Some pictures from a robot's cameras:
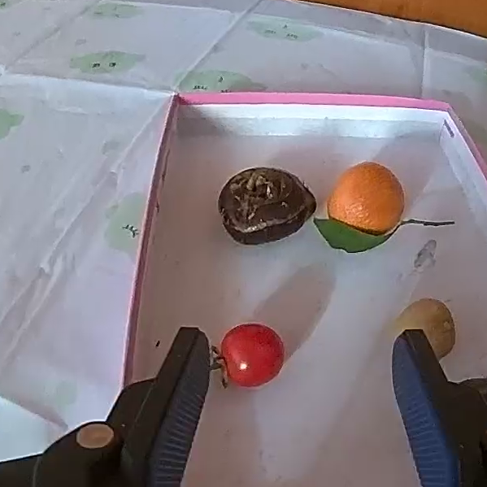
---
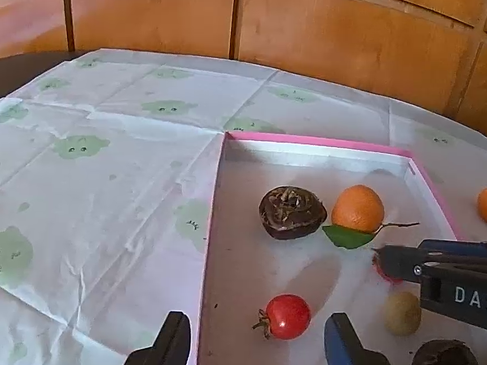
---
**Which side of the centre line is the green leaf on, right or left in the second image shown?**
right

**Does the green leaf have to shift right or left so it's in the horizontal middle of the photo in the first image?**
left

